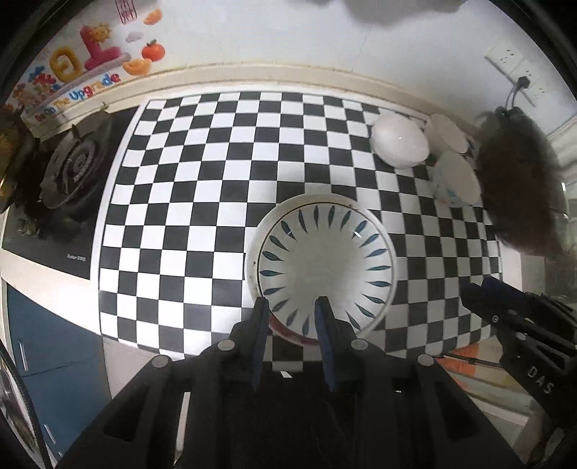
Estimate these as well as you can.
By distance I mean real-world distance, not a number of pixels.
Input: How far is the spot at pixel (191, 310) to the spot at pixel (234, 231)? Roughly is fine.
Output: Around 123 millimetres.
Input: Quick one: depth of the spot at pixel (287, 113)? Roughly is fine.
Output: Around 349 millimetres.
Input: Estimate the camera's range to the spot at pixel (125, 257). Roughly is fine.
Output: Around 275 millimetres.
